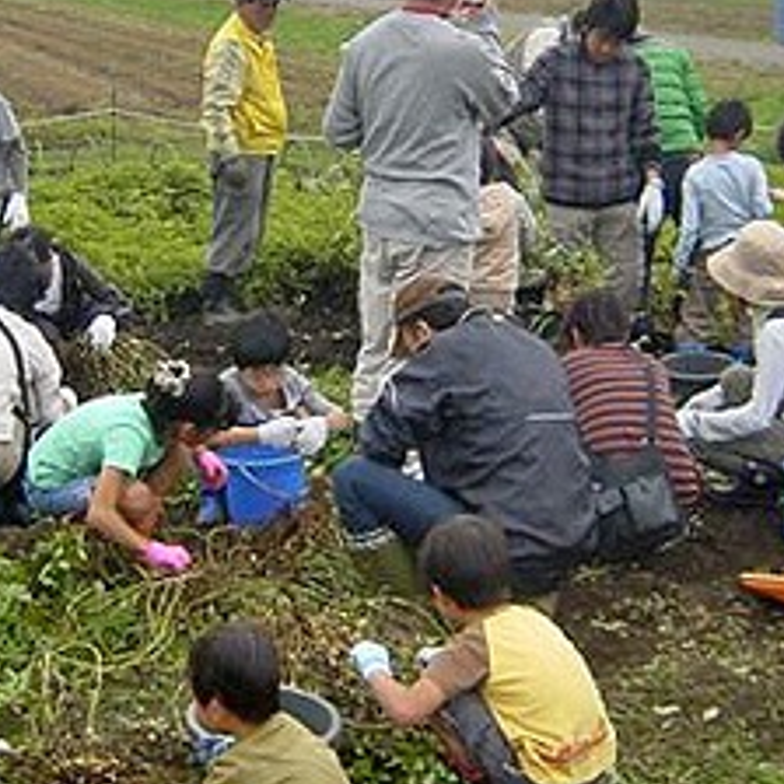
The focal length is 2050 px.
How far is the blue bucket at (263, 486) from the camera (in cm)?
657.8
